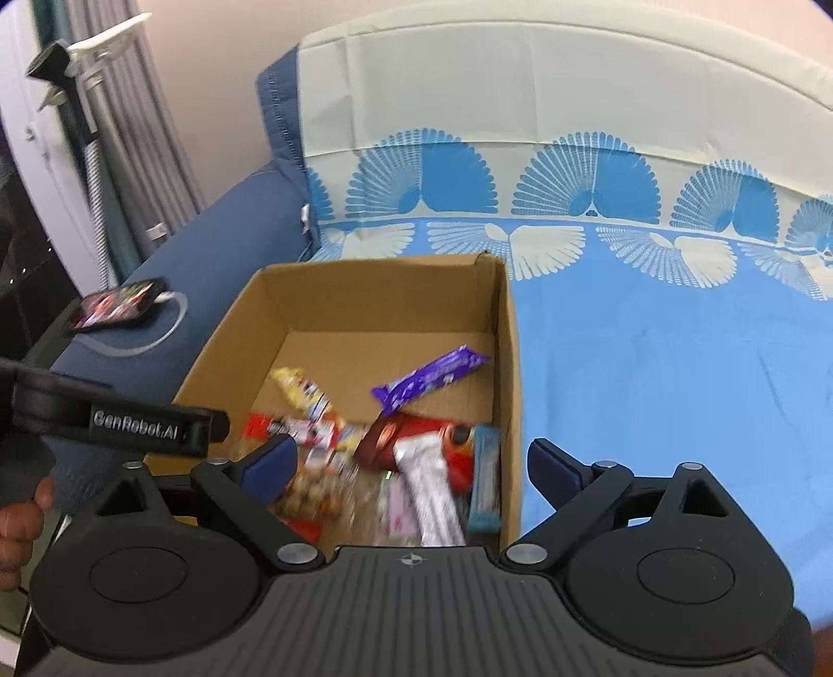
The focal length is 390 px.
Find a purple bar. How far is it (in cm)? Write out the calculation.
Position in the image: (431, 382)
Edge pixels: (379, 403), (481, 354)
Apparent size = √((481 - 379)² + (403 - 354)²) = 113 px
True size ≈ 11.3 cm
Distance = focal length × true size / apparent size = 390 × 11.3 / 113 = 39.0 cm
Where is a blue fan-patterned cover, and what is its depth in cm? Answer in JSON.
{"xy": [650, 365], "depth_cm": 39.8}
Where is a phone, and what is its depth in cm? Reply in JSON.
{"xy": [123, 310], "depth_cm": 35.0}
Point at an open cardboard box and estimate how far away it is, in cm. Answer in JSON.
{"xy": [374, 296], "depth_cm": 43.8}
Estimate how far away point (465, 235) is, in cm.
64.3
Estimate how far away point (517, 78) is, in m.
0.496
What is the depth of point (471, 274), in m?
0.393
